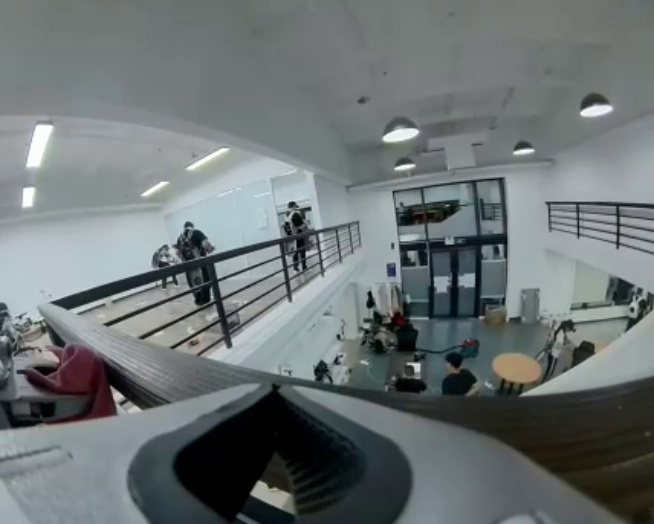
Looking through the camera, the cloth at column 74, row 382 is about 0.4 ft away.
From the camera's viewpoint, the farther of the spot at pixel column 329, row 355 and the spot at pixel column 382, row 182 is the spot at pixel column 382, row 182.
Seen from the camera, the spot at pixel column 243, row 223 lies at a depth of 17.6 ft.
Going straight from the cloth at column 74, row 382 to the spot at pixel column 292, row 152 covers 11.6 ft.
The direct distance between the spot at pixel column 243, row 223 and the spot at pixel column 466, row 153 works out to 17.9 ft.
